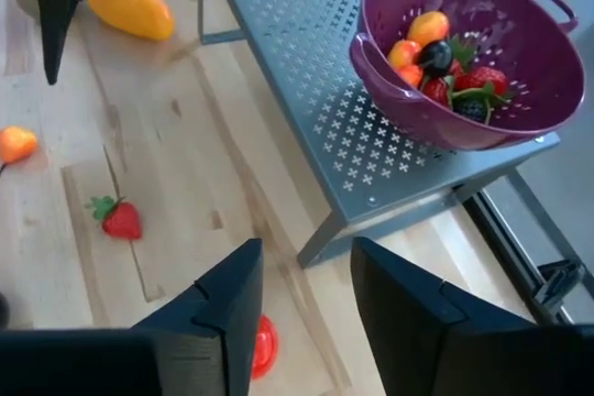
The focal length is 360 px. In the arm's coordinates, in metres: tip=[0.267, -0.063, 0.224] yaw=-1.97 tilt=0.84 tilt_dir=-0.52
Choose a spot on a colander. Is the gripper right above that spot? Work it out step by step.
Colander: pixel (547, 99)
Spot straight below the gripper: (256, 336)
Gap right in the picture ≈ 0.178 m
Gap up in the picture ≈ 0.133 m
Picture right, in the arm's axes = (cos(yaw), sin(yaw)) = (cos(-1.97), sin(-1.97)) = (-0.389, -0.921)
Picture up, in the arm's axes = (-sin(yaw), cos(yaw)) = (0.921, -0.389)
Move = gap right · picture right + gap up · picture up = 0.178 · (-0.389, -0.921) + 0.133 · (0.921, -0.389) = (0.053, -0.216) m
Target = tip + move = (0.267, -0.063) + (0.053, -0.216) = (0.320, -0.279) m
Length of the move = √(0.053² + (-0.216)²) = 0.222 m
Lined up (within 0.02 m)? 0.222 ≥ 0.02, so no
